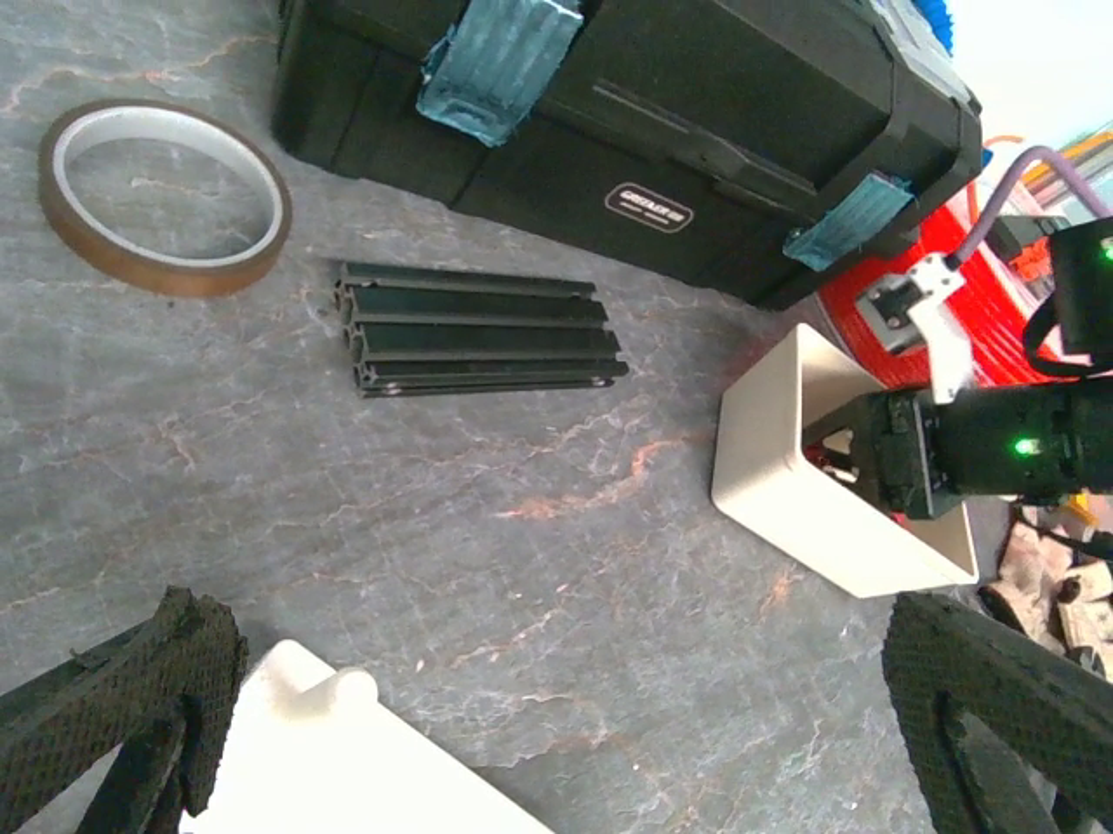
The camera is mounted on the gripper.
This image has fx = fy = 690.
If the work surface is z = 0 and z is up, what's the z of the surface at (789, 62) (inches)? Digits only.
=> 6.4
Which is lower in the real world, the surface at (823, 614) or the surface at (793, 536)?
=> surface at (823, 614)
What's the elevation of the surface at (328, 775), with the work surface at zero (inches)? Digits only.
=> 0.6
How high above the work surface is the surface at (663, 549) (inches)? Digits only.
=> 0.0
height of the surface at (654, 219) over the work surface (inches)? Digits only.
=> 1.9
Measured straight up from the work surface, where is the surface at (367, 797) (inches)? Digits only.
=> 0.6
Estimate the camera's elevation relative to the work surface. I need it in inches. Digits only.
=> 10.2
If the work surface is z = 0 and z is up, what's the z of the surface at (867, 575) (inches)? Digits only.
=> 1.2
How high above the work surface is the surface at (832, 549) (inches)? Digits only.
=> 1.2
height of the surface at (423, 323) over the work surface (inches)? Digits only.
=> 0.7
